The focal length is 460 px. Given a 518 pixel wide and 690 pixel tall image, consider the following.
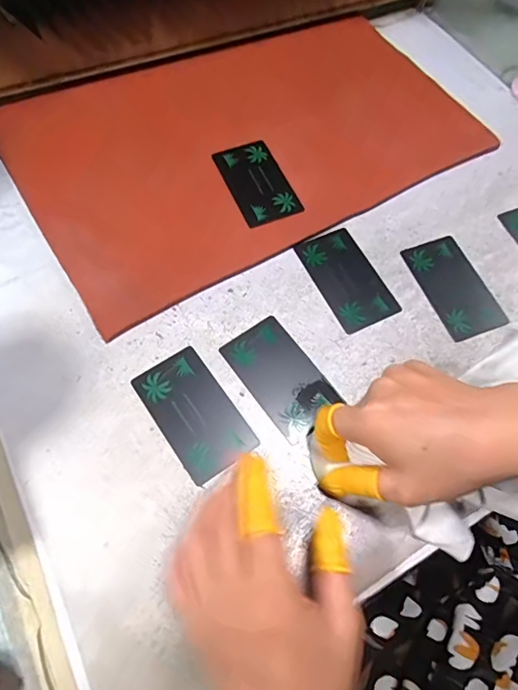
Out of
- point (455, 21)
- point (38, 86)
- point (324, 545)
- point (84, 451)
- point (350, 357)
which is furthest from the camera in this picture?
point (455, 21)

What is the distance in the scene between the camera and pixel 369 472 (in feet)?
0.87

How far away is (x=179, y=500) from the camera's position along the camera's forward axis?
0.28 metres

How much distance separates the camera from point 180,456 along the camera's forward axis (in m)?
0.29

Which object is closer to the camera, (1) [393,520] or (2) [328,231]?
(1) [393,520]

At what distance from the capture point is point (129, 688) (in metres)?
0.24

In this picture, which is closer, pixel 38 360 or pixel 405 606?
pixel 38 360

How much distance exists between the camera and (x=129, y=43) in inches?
16.09

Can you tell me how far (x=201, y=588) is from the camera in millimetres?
219

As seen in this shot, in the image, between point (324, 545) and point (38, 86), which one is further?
point (38, 86)

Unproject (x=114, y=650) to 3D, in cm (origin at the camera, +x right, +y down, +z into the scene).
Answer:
(-7.8, 16.5, 24.8)

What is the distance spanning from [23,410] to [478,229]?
1.233 feet

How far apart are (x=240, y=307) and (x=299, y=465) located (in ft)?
0.40

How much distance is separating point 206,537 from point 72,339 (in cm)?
17.6

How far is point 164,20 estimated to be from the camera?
408mm

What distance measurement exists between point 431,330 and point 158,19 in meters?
0.36

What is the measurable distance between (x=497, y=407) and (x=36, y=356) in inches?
11.56

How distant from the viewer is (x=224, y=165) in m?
0.39

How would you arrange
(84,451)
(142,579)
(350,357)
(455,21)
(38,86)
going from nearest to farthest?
(142,579) < (84,451) < (350,357) < (38,86) < (455,21)

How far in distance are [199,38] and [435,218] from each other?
10.74 inches

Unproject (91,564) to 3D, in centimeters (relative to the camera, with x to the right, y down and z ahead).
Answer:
(-9.7, 12.7, 26.6)

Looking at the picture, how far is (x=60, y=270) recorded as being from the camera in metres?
0.35

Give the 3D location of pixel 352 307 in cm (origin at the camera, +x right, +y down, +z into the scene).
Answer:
(7.1, -2.8, 34.7)
